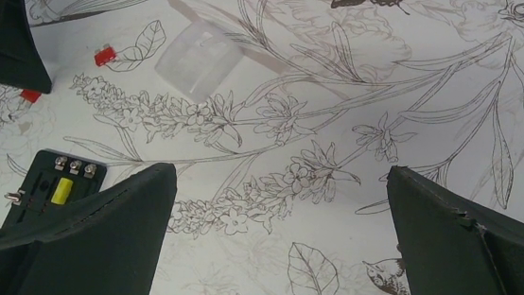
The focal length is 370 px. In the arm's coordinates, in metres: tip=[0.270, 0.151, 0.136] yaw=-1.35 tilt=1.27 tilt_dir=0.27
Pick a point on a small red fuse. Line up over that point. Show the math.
Small red fuse: at (30, 95)
Where the gripper would land: (310, 220)
Error right in the image ≈ -0.262 m
Error up in the image ≈ 0.121 m
Image right, in the arm's axes = (cos(yaw), sin(yaw)) = (cos(-1.35), sin(-1.35)) = (0.219, -0.976)
Image up, in the arm's axes = (-sin(yaw), cos(yaw)) = (0.976, 0.219)
Move = error right · image right + error up · image up = -0.262 · (0.219, -0.976) + 0.121 · (0.976, 0.219) = (0.061, 0.282) m
Target = tip + move = (0.270, 0.151) + (0.061, 0.282) = (0.331, 0.433) m
Length of the move = √(0.061² + 0.282²) = 0.289 m
Lined up already (within 0.02 m)? 0.289 ≥ 0.02, so no
